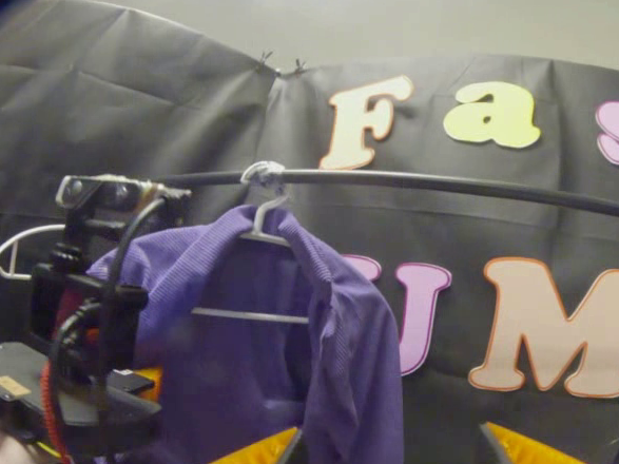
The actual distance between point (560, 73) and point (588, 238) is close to 0.54 meters.
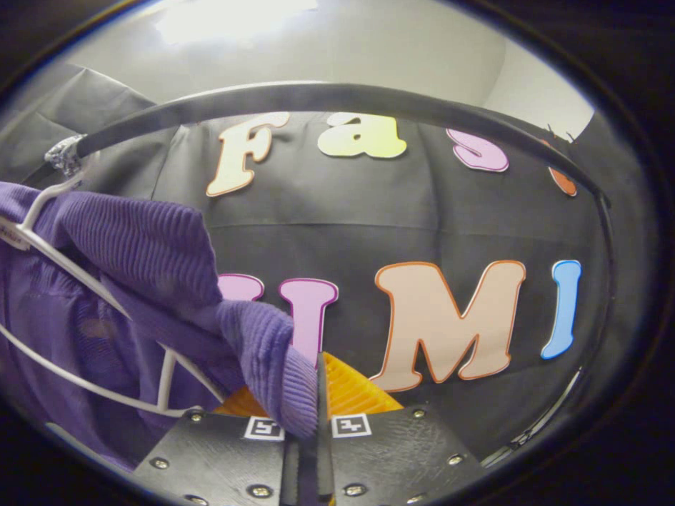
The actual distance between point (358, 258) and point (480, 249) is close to 0.28 meters.
